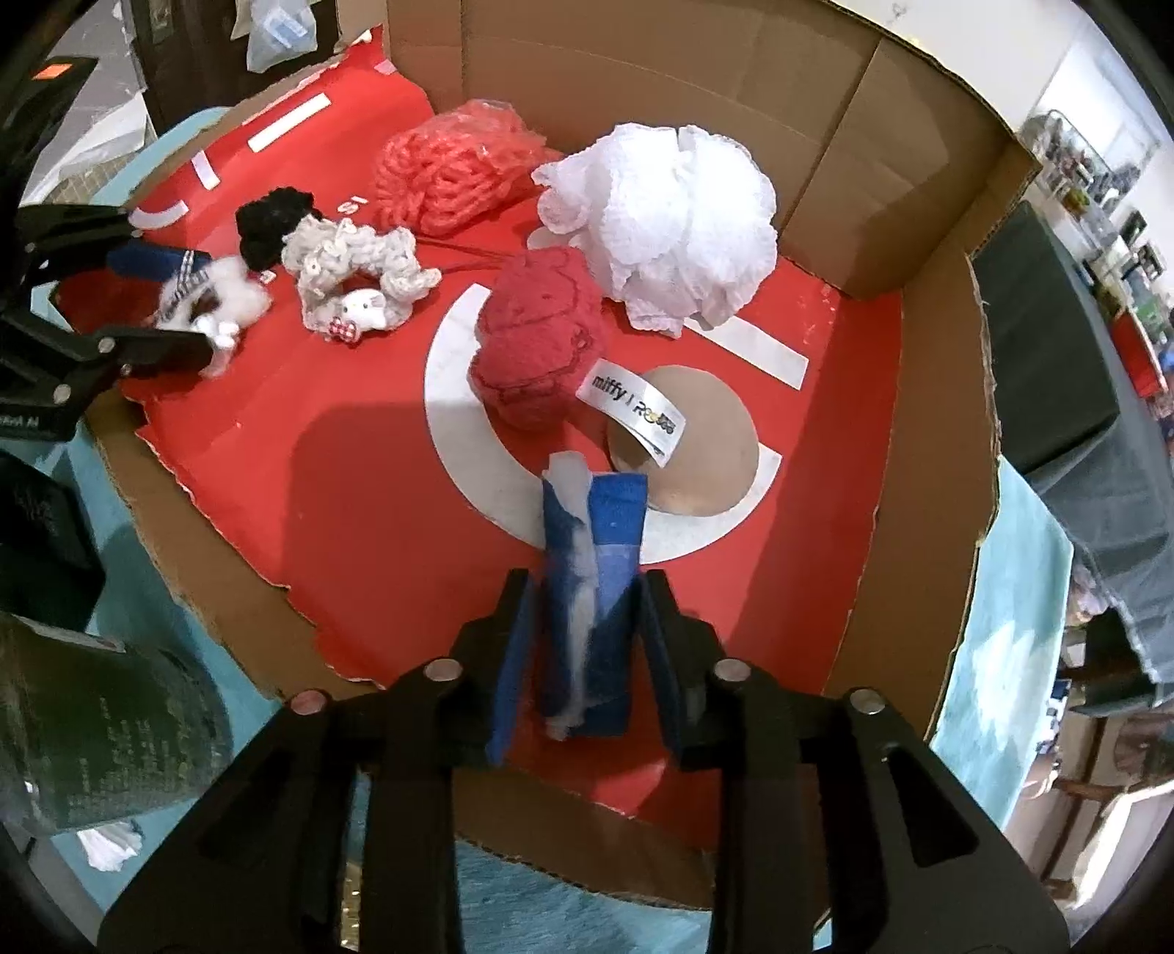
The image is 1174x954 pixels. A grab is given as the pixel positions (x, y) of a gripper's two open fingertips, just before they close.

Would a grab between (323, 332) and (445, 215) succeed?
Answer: No

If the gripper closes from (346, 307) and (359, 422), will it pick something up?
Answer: No

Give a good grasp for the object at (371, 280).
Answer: [[283, 304], [464, 300]]

